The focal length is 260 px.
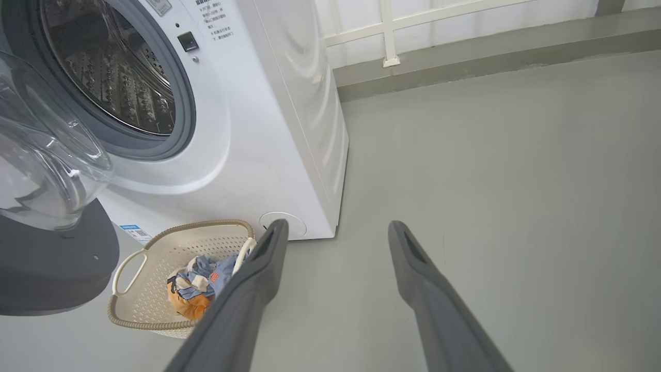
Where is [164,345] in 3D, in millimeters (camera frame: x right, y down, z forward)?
(-339, 323, 506)

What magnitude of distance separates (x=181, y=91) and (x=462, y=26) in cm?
113.6

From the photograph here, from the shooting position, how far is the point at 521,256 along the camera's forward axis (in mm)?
449

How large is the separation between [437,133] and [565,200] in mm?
365

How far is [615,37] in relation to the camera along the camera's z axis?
81.0cm

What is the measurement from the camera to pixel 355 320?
1.468 ft

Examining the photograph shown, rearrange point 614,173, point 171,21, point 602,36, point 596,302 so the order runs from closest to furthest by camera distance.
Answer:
point 171,21
point 596,302
point 614,173
point 602,36

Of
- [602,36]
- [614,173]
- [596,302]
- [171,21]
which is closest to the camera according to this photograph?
[171,21]

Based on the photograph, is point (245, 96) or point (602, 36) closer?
point (245, 96)

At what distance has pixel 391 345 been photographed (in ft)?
1.323

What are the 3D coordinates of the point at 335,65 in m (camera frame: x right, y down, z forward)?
(0.019, -0.541, 1.143)

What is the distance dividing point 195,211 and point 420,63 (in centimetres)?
96.4

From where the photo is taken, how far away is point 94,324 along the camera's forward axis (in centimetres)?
58.8

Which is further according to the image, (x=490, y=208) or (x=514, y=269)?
(x=490, y=208)

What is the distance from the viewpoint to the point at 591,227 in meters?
0.450

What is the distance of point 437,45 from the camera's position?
43.02 inches

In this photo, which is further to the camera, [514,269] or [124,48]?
[124,48]

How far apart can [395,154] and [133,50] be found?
28.42 inches

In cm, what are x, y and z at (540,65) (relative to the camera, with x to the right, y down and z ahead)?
(75.7, -44.1, 90.5)

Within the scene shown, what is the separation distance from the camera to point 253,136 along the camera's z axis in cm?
40.0

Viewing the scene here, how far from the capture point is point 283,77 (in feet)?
1.254

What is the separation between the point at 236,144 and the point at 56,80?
36.1 cm

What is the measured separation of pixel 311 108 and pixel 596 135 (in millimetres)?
695
